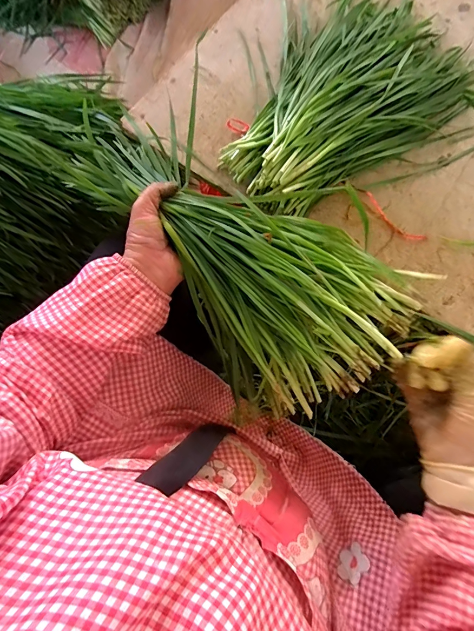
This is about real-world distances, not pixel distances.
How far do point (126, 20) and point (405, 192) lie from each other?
3.484ft

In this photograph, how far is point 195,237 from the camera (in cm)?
34.2

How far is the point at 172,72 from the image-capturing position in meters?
0.529

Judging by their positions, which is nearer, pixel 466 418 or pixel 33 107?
pixel 466 418

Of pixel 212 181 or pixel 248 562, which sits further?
pixel 212 181

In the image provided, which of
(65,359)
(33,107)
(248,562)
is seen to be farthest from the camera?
(33,107)

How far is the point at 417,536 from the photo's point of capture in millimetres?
271

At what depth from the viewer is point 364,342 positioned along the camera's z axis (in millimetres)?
330

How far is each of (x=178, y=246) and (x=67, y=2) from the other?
1.104 metres

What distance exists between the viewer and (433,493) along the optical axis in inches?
11.46

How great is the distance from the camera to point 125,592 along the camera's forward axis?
15.6 centimetres

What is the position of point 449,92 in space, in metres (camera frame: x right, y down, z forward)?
(0.319, -0.335, 0.526)

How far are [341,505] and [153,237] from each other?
362 mm

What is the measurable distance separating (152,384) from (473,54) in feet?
2.283

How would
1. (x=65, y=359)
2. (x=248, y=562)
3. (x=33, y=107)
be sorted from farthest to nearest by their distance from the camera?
(x=33, y=107) → (x=65, y=359) → (x=248, y=562)

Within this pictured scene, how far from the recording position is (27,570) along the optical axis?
161mm

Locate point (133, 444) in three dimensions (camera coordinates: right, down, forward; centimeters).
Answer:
(-10.5, 13.1, 35.5)

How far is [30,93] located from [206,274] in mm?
594

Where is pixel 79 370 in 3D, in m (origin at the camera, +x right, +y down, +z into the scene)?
(-0.142, 0.050, 0.318)

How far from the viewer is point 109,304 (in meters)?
0.318

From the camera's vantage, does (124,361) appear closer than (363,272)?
No

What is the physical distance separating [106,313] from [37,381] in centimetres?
8.0

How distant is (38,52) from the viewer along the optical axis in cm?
105.2
